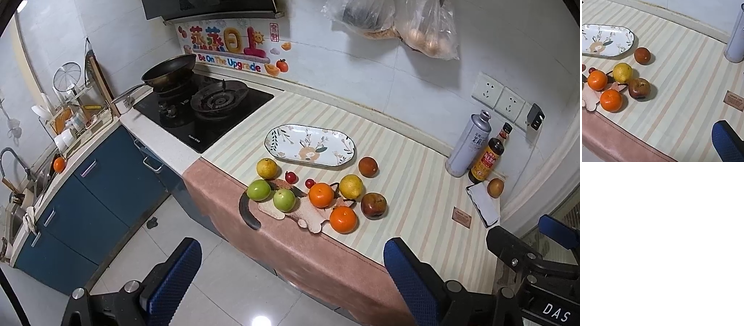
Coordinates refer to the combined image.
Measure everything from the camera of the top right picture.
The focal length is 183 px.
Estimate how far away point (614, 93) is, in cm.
51.4
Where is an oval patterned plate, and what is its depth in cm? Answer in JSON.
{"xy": [600, 44], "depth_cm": 68.8}
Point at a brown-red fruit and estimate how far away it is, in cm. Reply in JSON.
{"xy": [642, 55], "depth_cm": 59.2}
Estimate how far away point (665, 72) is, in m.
0.60
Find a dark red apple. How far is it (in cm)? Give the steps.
Location: (639, 88)
Edge pixels: (628, 89), (650, 89)
Size in pixels = 650 - 628 = 22 px
True size ≈ 6.3 cm
Depth = focal length × true size / size in pixels = 183 × 6.3 / 22 = 52.4 cm
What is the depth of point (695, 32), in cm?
71.1
